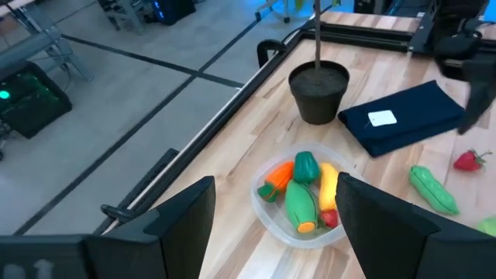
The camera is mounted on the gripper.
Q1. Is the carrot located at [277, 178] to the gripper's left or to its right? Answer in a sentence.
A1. The carrot located at [277, 178] is positioned to the gripper's right.

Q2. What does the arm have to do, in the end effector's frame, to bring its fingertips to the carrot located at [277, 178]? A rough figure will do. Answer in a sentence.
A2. In the end effector's own frame, reaching the carrot located at [277, 178] takes a move of 4 cm to the right, 16 cm down and 30 cm forward.

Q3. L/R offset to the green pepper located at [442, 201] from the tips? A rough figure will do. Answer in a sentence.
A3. Centering the tool tip on the green pepper located at [442, 201] calls for a sideways translation of 28 cm to the right.

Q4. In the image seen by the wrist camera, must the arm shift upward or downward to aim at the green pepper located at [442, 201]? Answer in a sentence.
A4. To be aimed dead at the green pepper located at [442, 201], I should move in my camera view down.

